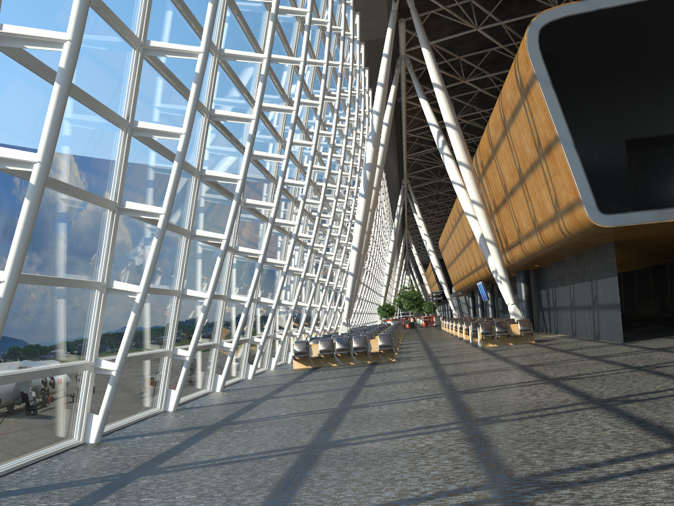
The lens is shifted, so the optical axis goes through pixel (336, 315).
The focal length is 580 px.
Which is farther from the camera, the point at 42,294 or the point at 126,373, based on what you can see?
the point at 126,373

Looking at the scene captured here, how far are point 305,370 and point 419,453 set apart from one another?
38.4 ft

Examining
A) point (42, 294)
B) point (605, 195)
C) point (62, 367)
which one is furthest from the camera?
point (605, 195)

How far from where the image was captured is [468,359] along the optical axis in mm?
16264

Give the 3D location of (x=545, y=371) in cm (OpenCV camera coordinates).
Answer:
(422, 113, 1171)

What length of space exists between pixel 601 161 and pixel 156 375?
16.3 metres

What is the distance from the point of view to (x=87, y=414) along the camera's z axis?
8128mm

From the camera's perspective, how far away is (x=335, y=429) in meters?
7.48

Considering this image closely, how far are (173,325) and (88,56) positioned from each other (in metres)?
5.03

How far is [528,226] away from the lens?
19572mm

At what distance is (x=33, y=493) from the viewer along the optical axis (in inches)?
220

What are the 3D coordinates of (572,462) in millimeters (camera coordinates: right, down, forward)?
(2028, 1264, 5001)

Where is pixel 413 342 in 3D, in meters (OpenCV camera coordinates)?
(3.84, 1.31, 29.03)

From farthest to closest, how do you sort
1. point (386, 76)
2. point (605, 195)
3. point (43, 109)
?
point (386, 76) → point (605, 195) → point (43, 109)

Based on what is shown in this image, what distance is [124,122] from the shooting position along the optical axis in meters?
7.86

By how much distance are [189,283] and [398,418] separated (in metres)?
5.40

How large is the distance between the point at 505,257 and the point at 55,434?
21.2 m

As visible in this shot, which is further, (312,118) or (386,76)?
(386,76)

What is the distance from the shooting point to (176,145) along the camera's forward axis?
31.9ft

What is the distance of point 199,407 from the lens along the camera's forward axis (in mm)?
10942

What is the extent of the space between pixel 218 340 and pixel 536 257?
42.3 feet

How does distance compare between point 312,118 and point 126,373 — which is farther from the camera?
point 312,118

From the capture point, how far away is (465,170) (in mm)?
24118
